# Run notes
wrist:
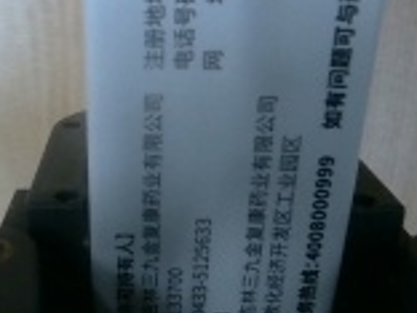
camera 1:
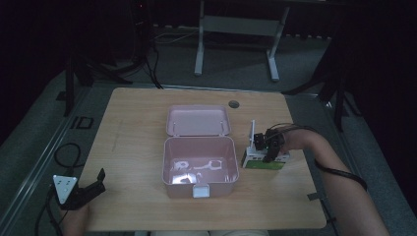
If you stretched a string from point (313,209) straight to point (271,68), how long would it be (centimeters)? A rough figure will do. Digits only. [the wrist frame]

2

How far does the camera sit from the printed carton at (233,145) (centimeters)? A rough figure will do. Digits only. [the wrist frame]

7

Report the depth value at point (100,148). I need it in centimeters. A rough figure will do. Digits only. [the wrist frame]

7

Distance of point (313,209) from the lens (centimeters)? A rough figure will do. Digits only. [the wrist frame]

7

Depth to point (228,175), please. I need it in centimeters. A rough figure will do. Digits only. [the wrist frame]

7

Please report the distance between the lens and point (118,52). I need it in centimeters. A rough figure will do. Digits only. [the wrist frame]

6

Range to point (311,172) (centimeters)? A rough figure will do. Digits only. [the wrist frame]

7

